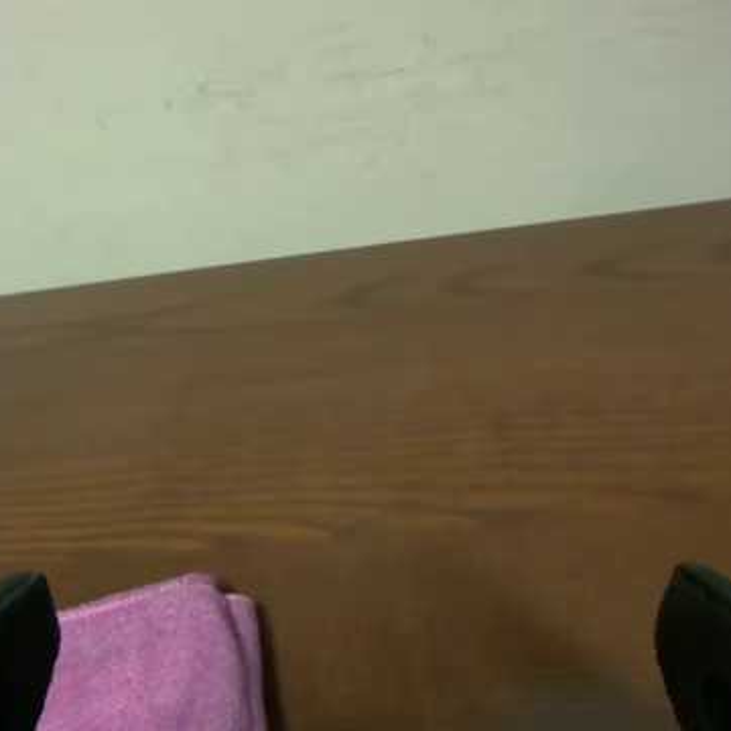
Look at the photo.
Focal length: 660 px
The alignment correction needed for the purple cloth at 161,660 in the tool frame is 6.7 cm left and 13.1 cm down.
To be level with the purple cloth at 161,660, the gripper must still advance 9.8 cm.
